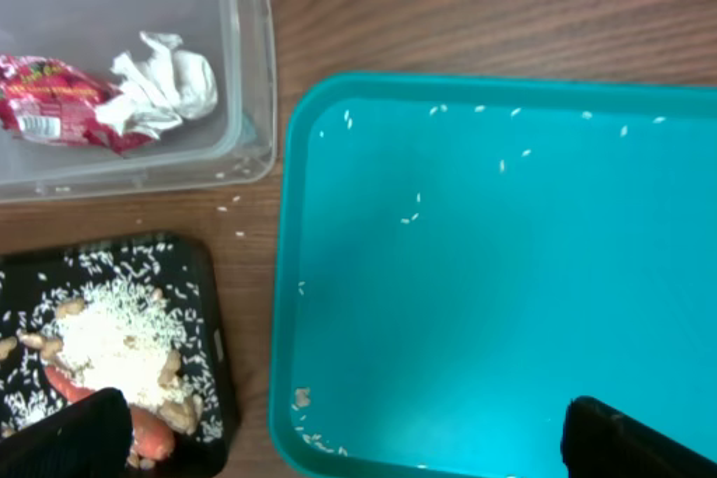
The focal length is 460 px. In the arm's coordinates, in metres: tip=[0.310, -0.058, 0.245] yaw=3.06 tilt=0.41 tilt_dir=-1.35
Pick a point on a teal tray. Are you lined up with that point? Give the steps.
Teal tray: at (538, 231)
Spot straight below the gripper: (389, 279)
Offset right in the image ~ 0.103 m
Offset up in the image ~ 0.037 m
Image right, in the arm's axes = (cos(yaw), sin(yaw)) = (cos(3.06), sin(3.06)) = (-0.997, 0.082)
Image up, in the arm's axes = (-sin(yaw), cos(yaw)) = (-0.082, -0.997)
Move = offset right * image right + offset up * image up = 0.103 * (-0.997, 0.082) + 0.037 * (-0.082, -0.997) = (-0.106, -0.028) m
New position = tip + move = (0.310, -0.058) + (-0.106, -0.028) = (0.204, -0.086) m
Length of the move = sqrt((-0.106)**2 + (-0.028)**2) = 0.110 m
Lined up (within 0.02 m)? 0.110 >= 0.02, so no
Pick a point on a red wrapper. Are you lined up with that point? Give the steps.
Red wrapper: at (44, 93)
Spot straight below the gripper: (389, 279)
Offset right in the image ~ -0.257 m
Offset up in the image ~ 0.135 m
Image right, in the arm's axes = (cos(yaw), sin(yaw)) = (cos(3.06), sin(3.06)) = (-0.997, 0.082)
Image up, in the arm's axes = (-sin(yaw), cos(yaw)) = (-0.082, -0.997)
Move = offset right * image right + offset up * image up = -0.257 * (-0.997, 0.082) + 0.135 * (-0.082, -0.997) = (0.245, -0.156) m
New position = tip + move = (0.310, -0.058) + (0.245, -0.156) = (0.555, -0.214) m
Length of the move = sqrt(0.245**2 + (-0.156)**2) = 0.290 m
Lined up (within 0.02 m)? 0.290 >= 0.02, so no
